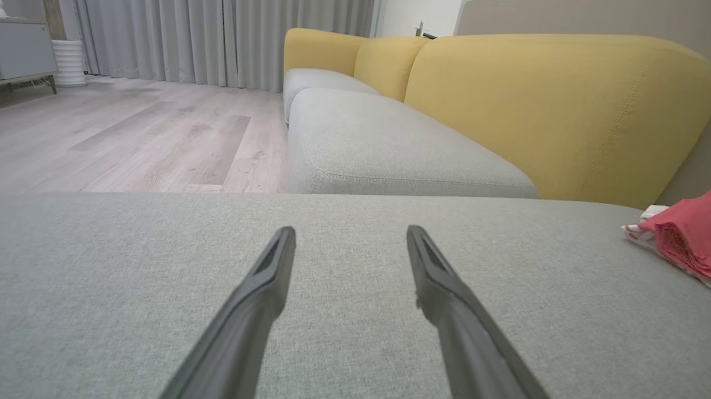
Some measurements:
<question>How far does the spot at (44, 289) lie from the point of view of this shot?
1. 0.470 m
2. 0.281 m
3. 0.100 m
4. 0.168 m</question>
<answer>4. 0.168 m</answer>
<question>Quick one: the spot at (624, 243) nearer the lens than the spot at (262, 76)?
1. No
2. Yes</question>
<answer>2. Yes</answer>
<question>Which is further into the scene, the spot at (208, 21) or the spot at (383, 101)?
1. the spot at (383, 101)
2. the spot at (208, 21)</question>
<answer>2. the spot at (208, 21)</answer>
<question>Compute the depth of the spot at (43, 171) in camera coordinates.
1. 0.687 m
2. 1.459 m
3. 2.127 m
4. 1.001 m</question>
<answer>4. 1.001 m</answer>
